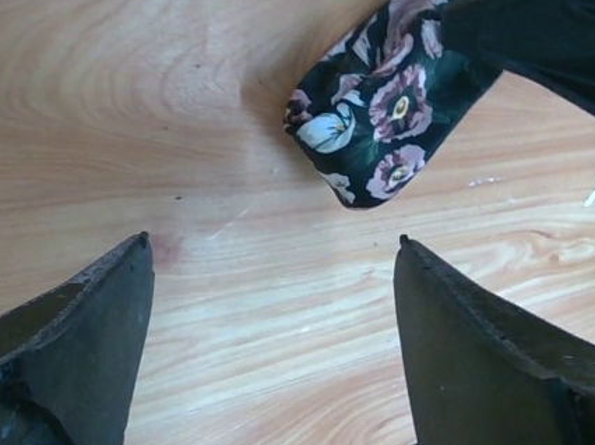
1. is it lined up with the rose-printed fabric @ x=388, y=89 within 5 cm or not
Write 1 for yes and 0 for no.
1
2. Find the distance between the rose-printed fabric and the camera.
16.8 cm
